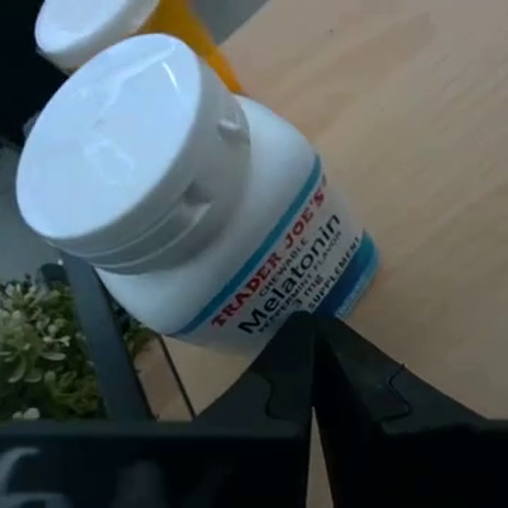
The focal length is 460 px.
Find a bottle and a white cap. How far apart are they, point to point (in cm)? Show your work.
Bottle: pixel (174, 185), depth ≈ 6.4 cm
White cap: pixel (133, 164), depth ≈ 6.5 cm
Gap in the image plane ≈ 0.7 cm
Depth gap = 6.5 - 6.4 = 0.1 cm
Straight-line distance = √(gap in the image plane² + depth gap²) = √(0.7² + 0.1²) = 0.7 cm
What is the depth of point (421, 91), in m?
0.146
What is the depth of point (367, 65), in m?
0.160
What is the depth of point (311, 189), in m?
0.086
